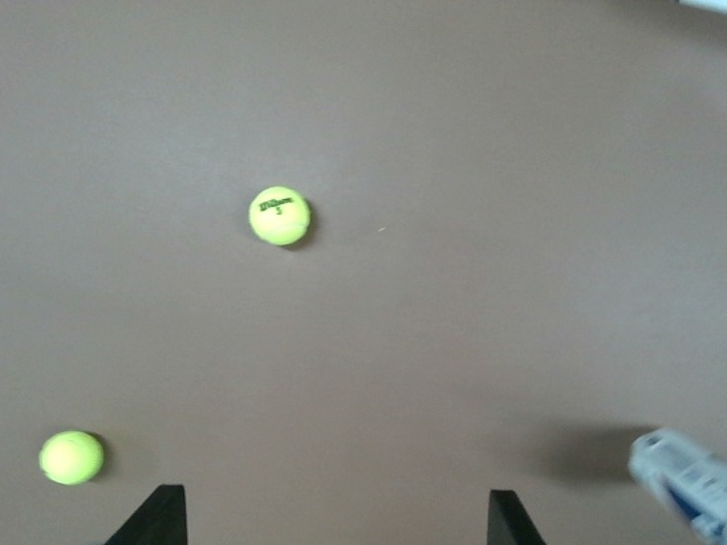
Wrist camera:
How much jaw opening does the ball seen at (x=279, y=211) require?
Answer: Around 7 centimeters across.
